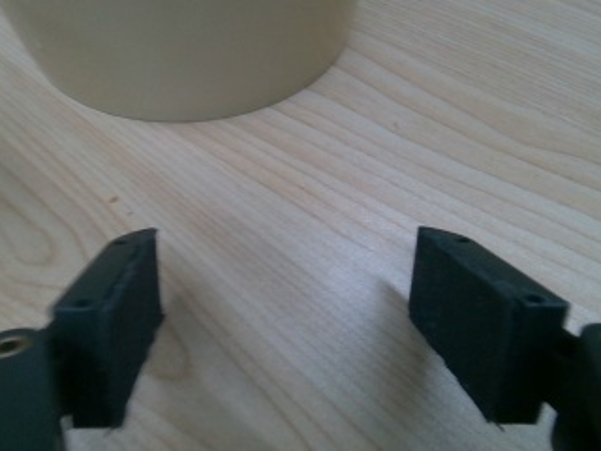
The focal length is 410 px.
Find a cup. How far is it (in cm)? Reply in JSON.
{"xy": [156, 61], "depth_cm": 11.7}
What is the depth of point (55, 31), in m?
0.116
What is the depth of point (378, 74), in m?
0.152
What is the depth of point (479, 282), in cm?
6.8
